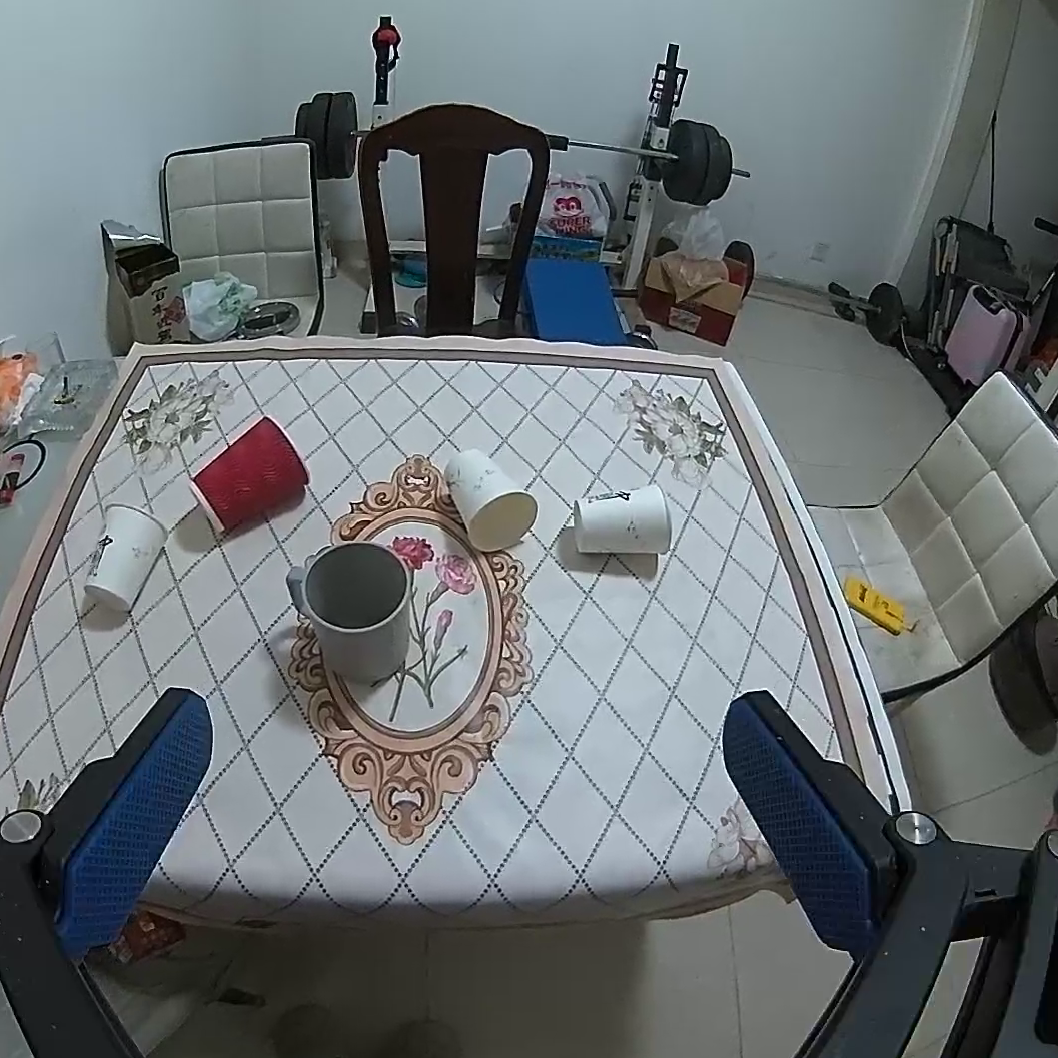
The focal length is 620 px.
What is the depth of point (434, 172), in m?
1.21
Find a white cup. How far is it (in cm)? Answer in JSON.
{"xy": [133, 540], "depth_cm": 53.9}
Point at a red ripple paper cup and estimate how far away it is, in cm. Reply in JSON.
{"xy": [261, 472], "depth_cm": 59.5}
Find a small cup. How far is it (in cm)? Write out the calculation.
Location: (350, 590)
Endpoints: (332, 547), (395, 672)
Span in pixels = √((395 - 332)² + (672 - 547)²) = 140 px
True span ≈ 11.9 cm
Depth = focal length · true span / span in pixels = 620 · 11.9 / 140 = 52.7 cm
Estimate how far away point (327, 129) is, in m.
1.71
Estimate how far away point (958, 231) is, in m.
1.97
